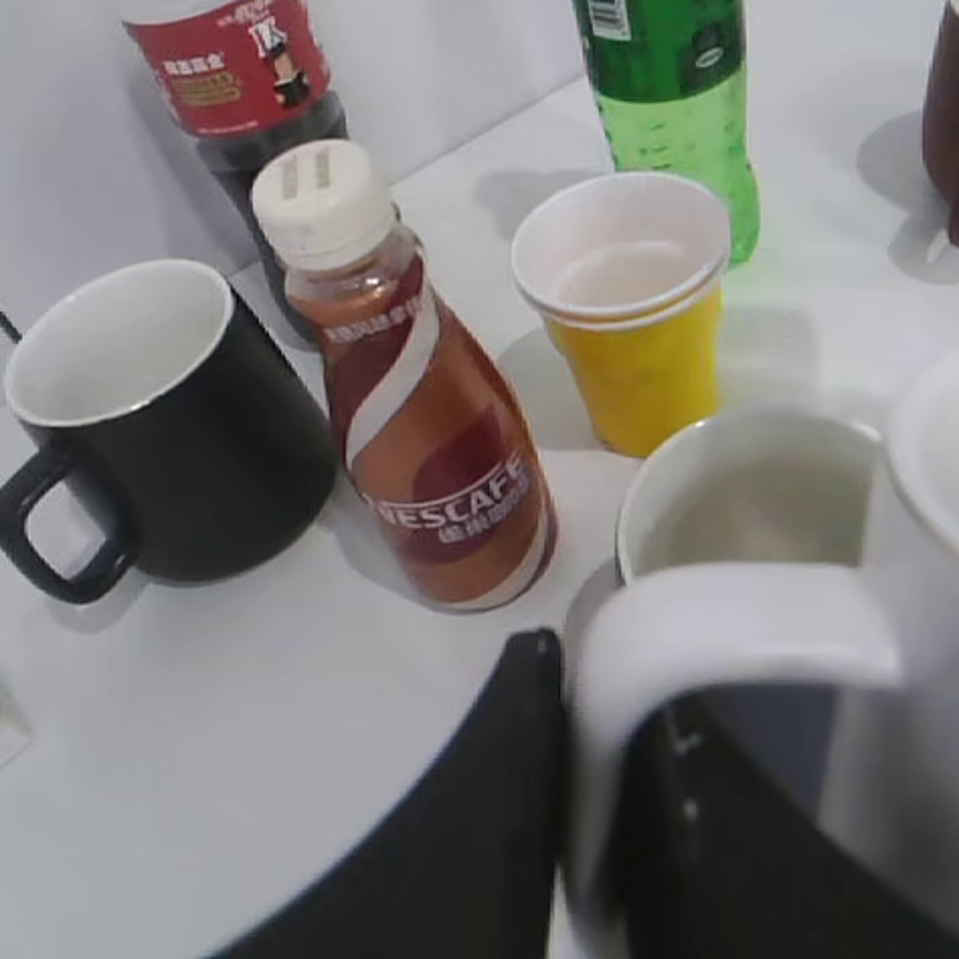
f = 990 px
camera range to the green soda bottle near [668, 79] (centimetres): 35.0
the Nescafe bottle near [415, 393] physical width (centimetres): 4.5
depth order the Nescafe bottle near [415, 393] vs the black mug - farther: black mug
